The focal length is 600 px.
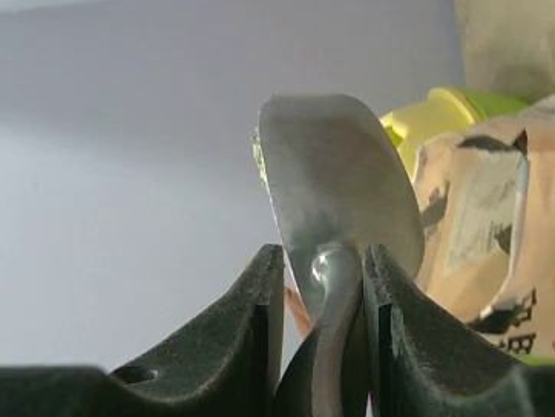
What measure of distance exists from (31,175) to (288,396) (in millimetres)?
992

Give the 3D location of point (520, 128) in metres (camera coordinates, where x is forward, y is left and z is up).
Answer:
(0.293, -0.123, 0.041)

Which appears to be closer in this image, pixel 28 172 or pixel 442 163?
pixel 442 163

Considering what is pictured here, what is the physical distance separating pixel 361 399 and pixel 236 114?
89.0cm

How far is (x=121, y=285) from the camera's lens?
0.99 metres

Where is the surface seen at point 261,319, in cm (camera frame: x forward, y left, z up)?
(10.0, 0.2, -1.8)

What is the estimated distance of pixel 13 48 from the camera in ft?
3.33

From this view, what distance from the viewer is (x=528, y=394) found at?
0.04 meters

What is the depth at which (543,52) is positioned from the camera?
23.44 inches

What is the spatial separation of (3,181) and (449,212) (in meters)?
0.89

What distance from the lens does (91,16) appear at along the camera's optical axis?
1003mm

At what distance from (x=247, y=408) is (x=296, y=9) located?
957 millimetres

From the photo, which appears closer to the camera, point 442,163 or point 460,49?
point 442,163

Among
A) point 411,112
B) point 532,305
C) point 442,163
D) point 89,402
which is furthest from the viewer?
point 411,112

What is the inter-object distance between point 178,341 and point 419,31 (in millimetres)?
951

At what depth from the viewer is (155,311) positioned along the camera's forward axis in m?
0.99

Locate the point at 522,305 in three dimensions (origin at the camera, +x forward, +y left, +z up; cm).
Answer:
(30.8, -12.9, -5.1)

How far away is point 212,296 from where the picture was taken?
0.98 meters

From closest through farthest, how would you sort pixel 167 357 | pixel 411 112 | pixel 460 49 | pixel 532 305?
1. pixel 167 357
2. pixel 532 305
3. pixel 411 112
4. pixel 460 49

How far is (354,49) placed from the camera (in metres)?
0.96

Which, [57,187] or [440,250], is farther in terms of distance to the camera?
[57,187]

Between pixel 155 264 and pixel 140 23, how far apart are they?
39.3 centimetres

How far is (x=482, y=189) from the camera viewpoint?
0.29 m
